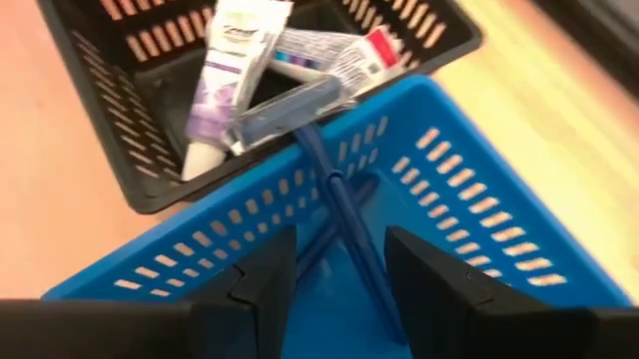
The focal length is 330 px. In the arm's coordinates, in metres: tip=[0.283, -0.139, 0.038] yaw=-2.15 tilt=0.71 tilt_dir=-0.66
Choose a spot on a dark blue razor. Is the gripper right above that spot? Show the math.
Dark blue razor: at (338, 203)
Spot straight below the gripper: (345, 239)
Gap right in the image: about -0.003 m
Gap up in the image: about 0.011 m
Image right, in the arm's axes = (cos(yaw), sin(yaw)) = (cos(-2.15), sin(-2.15)) = (-0.547, -0.837)
Image up, in the arm's axes = (-sin(yaw), cos(yaw)) = (0.837, -0.547)
Move = gap right * image right + gap up * image up = -0.003 * (-0.547, -0.837) + 0.011 * (0.837, -0.547) = (0.011, -0.004) m
Target = tip + move = (0.283, -0.139) + (0.011, -0.004) = (0.294, -0.143) m
Distance to move = sqrt(0.011^2 + (-0.004)^2) = 0.012 m
Lined up (within 0.02 m)? 0.012 < 0.02, so yes
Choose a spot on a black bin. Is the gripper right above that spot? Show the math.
Black bin: at (121, 130)
Spot straight below the gripper: (345, 239)
Gap right in the image: about -0.083 m
Gap up in the image: about 0.039 m
Image right, in the arm's axes = (cos(yaw), sin(yaw)) = (cos(-2.15), sin(-2.15)) = (-0.547, -0.837)
Image up, in the arm's axes = (-sin(yaw), cos(yaw)) = (0.837, -0.547)
Move = gap right * image right + gap up * image up = -0.083 * (-0.547, -0.837) + 0.039 * (0.837, -0.547) = (0.078, 0.048) m
Target = tip + move = (0.283, -0.139) + (0.078, 0.048) = (0.361, -0.091) m
Distance to move = sqrt(0.078^2 + 0.048^2) = 0.092 m
Lined up (within 0.02 m)? 0.092 >= 0.02, so no
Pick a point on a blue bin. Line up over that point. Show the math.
Blue bin: at (480, 199)
Spot straight below the gripper: (345, 239)
Gap right in the image: about 0.058 m
Gap up in the image: about 0.018 m
Image right, in the arm's axes = (cos(yaw), sin(yaw)) = (cos(-2.15), sin(-2.15)) = (-0.547, -0.837)
Image up, in the arm's axes = (-sin(yaw), cos(yaw)) = (0.837, -0.547)
Move = gap right * image right + gap up * image up = 0.058 * (-0.547, -0.837) + 0.018 * (0.837, -0.547) = (-0.017, -0.058) m
Target = tip + move = (0.283, -0.139) + (-0.017, -0.058) = (0.266, -0.197) m
Distance to move = sqrt((-0.017)^2 + (-0.058)^2) = 0.060 m
Lined up before the move (within 0.02 m)? 0.060 >= 0.02, so no
